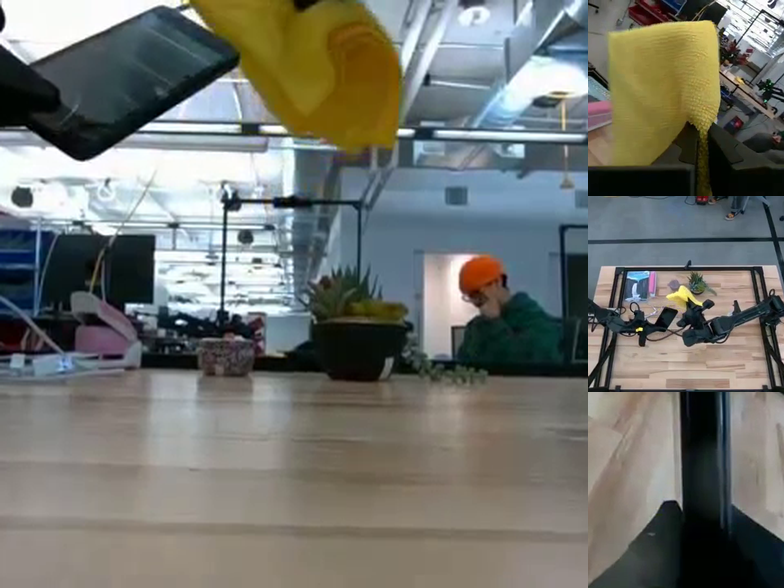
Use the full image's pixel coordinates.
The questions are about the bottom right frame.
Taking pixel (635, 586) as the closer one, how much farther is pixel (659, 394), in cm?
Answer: 45.8
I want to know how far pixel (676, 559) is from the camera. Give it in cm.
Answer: 7.7
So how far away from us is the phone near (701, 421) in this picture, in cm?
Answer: 8.3
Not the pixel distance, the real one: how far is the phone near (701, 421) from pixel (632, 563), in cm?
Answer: 3.5
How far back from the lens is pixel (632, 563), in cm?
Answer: 6.9
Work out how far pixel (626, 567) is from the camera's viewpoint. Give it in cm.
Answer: 6.8
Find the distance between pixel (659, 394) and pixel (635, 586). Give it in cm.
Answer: 48.4
